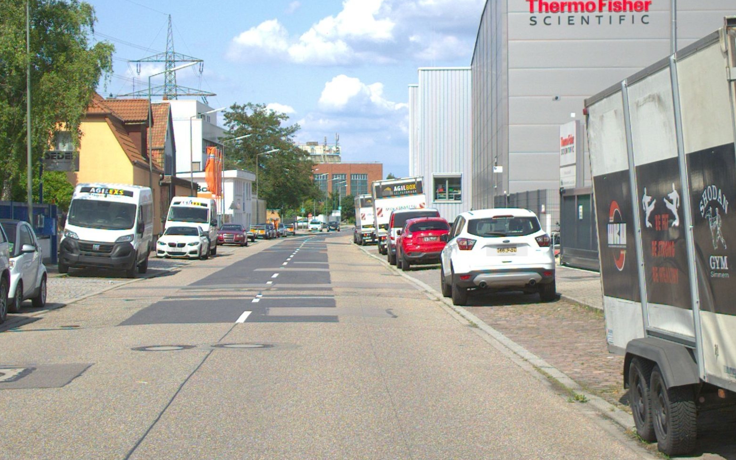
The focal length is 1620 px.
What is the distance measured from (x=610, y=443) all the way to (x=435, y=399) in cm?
270

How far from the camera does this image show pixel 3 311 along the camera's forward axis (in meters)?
23.9

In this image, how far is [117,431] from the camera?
11.9 meters

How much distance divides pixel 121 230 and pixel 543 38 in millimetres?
21556

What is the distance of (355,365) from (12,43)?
83.7 ft

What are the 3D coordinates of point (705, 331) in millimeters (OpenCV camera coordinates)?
(2201, 661, 10627)

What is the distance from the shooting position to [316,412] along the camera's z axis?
13.0 meters

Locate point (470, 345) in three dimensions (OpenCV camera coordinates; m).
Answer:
(1.30, 1.46, 20.67)

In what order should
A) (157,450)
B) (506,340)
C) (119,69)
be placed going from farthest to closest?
1. (119,69)
2. (506,340)
3. (157,450)

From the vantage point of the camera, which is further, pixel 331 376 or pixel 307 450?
pixel 331 376

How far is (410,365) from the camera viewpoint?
17543 millimetres

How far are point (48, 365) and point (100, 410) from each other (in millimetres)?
4401

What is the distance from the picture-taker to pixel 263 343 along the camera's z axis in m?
19.9

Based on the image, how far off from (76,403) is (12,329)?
10017mm

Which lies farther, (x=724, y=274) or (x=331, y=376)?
(x=331, y=376)

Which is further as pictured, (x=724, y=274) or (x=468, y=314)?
(x=468, y=314)

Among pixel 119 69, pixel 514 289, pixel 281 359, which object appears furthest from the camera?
pixel 119 69

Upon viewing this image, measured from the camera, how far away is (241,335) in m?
21.0

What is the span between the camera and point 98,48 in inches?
1955

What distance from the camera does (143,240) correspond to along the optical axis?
43123 mm

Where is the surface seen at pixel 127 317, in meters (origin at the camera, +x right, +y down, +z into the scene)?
(-3.88, 1.40, 26.02)

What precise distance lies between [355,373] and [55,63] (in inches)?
1415

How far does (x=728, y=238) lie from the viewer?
977cm
